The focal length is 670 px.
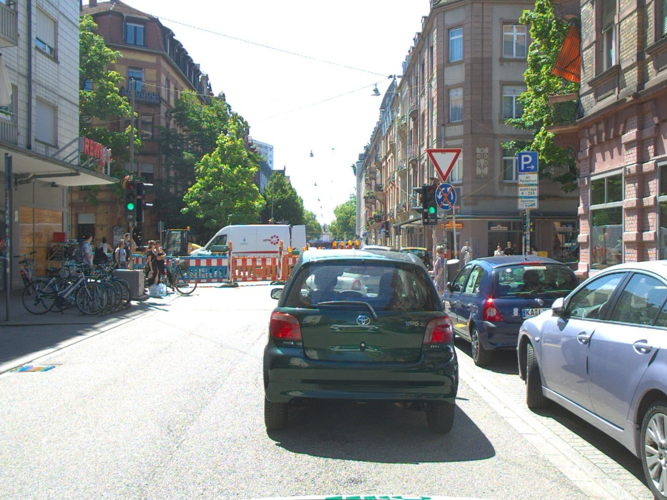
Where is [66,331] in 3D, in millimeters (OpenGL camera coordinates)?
(-5012, -1455, -12694)

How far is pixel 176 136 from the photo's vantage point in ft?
166

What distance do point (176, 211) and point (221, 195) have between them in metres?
6.03

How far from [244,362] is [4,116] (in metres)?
11.9

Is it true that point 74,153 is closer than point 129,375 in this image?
No

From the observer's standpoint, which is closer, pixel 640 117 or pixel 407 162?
pixel 640 117

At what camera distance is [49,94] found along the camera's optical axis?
72.7 ft

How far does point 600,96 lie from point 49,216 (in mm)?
17871

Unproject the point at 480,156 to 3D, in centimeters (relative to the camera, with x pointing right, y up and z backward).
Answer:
(877, 529, -4002)

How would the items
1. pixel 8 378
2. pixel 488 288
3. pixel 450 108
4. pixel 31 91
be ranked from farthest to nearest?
pixel 450 108 > pixel 31 91 > pixel 488 288 > pixel 8 378

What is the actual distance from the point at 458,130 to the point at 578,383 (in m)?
36.5

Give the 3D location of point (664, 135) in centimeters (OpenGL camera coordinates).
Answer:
(676, 223, -1364)

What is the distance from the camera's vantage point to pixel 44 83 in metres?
21.7

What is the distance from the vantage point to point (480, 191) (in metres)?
40.0

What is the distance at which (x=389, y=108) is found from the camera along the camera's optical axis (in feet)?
231

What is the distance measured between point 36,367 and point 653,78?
12696mm

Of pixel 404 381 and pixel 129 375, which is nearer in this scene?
pixel 404 381

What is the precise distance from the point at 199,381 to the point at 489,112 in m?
35.2

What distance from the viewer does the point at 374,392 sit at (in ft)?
17.0

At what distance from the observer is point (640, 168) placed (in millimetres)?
14452

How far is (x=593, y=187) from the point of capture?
17.4 m

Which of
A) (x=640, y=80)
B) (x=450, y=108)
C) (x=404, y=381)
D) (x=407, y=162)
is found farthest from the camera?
(x=407, y=162)

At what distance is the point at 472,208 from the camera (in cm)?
4007
